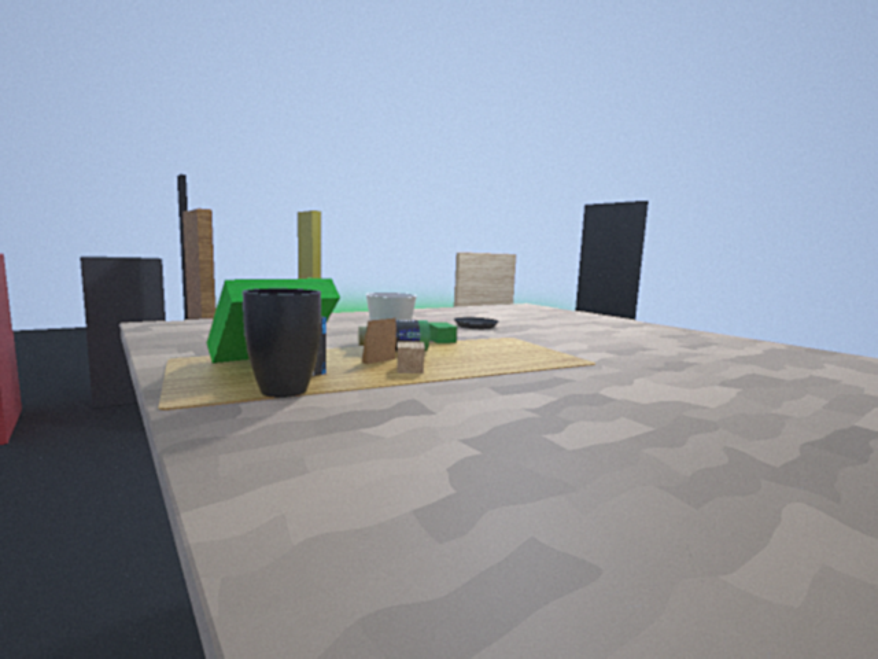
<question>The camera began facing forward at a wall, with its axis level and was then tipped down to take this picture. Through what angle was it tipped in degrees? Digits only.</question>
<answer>10</answer>
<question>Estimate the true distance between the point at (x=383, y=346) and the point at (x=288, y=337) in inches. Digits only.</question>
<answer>8.1</answer>
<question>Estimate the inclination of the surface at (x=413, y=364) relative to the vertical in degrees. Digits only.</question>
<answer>0</answer>
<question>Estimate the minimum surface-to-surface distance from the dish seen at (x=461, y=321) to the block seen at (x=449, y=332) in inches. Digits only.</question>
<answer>4.5</answer>
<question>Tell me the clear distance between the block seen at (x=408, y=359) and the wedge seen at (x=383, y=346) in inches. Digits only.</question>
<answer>1.4</answer>
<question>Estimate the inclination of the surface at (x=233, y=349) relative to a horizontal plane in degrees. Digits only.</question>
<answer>45</answer>
